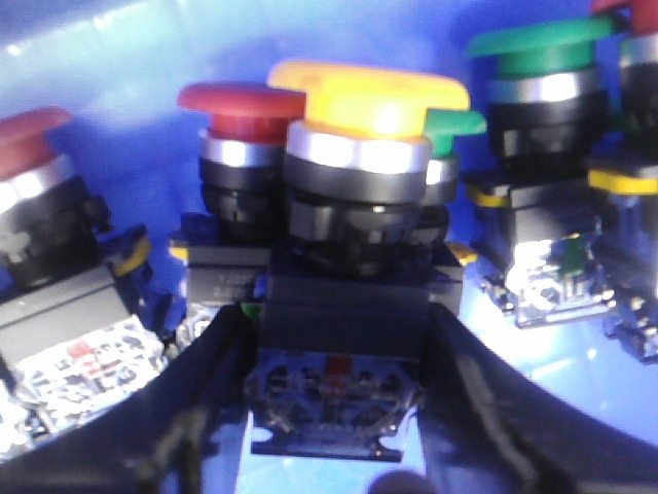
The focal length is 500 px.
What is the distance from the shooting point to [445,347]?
91 mm

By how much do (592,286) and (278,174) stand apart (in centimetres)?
8.9

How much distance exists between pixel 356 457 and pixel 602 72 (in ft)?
0.353

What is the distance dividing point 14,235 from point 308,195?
0.256 ft

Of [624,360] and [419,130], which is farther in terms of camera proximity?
[624,360]

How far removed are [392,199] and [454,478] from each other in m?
0.049

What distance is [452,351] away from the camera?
8.8 centimetres

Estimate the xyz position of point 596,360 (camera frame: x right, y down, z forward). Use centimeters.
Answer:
(9.2, 4.7, 17.5)

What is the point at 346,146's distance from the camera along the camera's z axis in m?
0.091

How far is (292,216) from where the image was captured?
10.1 centimetres

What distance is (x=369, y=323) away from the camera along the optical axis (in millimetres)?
100

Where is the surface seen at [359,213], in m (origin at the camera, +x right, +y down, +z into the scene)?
(0.006, -0.002, 0.094)

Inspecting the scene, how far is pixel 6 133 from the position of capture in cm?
11.8

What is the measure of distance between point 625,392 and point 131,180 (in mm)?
179

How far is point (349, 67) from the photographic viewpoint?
9.2 cm

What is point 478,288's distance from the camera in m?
0.171

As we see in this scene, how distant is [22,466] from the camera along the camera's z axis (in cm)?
5.7

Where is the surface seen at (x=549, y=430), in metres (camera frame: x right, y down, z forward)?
(0.028, 0.026, 0.065)

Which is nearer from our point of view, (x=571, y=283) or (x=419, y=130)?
(x=419, y=130)

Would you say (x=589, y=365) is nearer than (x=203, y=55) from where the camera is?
No

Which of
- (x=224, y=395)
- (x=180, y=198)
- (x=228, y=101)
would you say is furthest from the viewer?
(x=180, y=198)

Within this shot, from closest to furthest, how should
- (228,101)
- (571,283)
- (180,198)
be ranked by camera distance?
1. (228,101)
2. (571,283)
3. (180,198)

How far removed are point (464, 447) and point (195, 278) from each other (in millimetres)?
74
